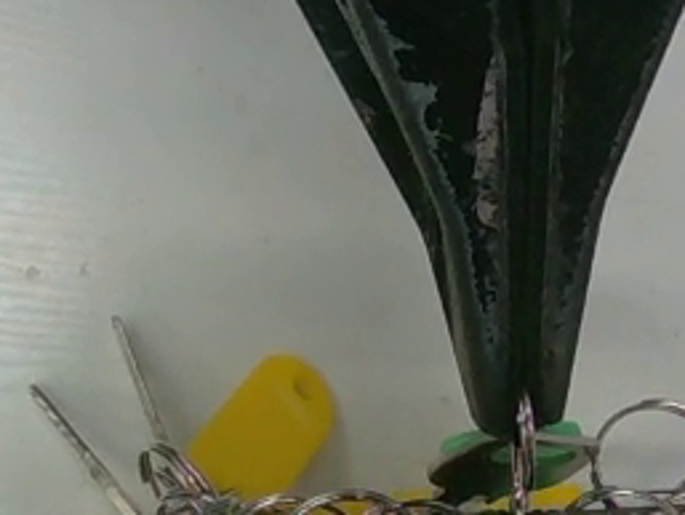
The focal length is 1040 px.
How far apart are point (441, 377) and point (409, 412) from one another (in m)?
0.01

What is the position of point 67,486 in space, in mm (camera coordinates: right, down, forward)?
(-56, 48, 224)

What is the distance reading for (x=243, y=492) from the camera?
8.57 inches

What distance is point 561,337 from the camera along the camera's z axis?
12.8 cm

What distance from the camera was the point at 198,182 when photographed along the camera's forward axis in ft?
0.82

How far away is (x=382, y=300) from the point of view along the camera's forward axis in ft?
0.83

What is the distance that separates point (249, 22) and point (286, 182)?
0.130 ft

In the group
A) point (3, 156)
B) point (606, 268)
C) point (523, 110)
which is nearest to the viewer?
point (523, 110)

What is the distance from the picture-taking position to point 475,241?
0.12m

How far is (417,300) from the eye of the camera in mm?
254

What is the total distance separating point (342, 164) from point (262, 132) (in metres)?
0.02

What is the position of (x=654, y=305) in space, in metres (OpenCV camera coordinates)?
(0.083, 0.012, 0.271)

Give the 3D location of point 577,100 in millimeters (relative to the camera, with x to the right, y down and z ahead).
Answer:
(24, -16, 106)

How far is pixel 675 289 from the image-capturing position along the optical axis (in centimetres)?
27.4

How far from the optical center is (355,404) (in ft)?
0.80

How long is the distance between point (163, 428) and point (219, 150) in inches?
2.57

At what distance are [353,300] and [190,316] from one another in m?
0.04

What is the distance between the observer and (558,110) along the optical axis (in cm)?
10.7

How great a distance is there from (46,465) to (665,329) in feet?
0.51

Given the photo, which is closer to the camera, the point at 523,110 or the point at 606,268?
the point at 523,110

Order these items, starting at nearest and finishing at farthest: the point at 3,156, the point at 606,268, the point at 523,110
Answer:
the point at 523,110 < the point at 3,156 < the point at 606,268
